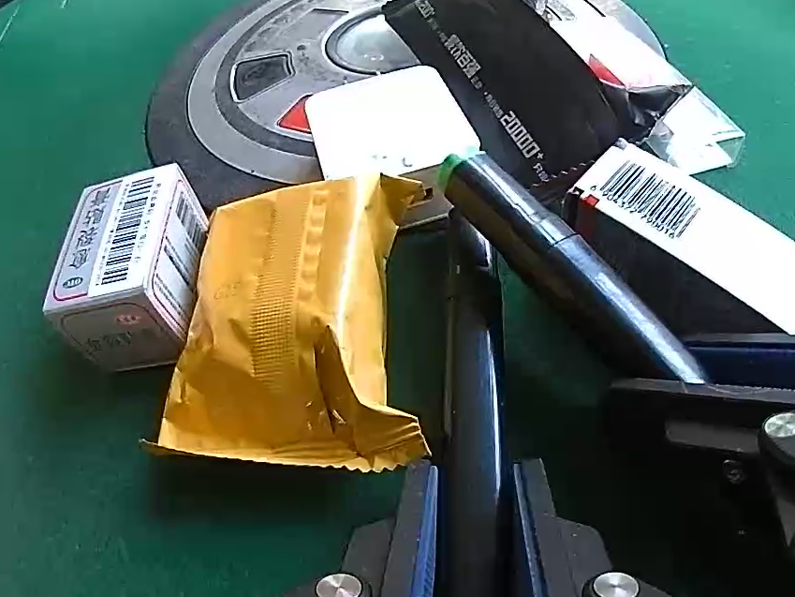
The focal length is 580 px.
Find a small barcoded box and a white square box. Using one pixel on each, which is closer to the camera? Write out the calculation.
Small barcoded box: pixel (126, 271), depth ≈ 12.3 cm
White square box: pixel (389, 130), depth ≈ 16.0 cm
Depths: 12.3 < 16.0
Answer: small barcoded box
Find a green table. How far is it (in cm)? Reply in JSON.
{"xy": [9, 482], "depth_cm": 13.1}
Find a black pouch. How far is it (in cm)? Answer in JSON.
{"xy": [515, 79], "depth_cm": 16.6}
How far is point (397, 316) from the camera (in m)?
0.156
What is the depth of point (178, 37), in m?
0.252
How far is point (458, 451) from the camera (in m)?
0.117
